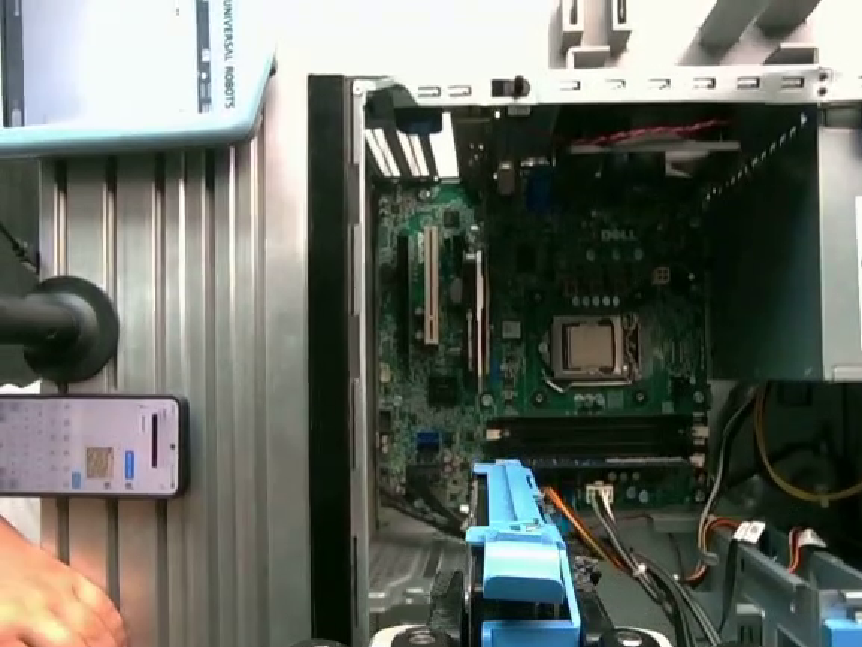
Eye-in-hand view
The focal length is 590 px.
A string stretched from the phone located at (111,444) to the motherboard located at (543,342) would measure 33.8 centimetres.
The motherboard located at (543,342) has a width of 24.4 centimetres.
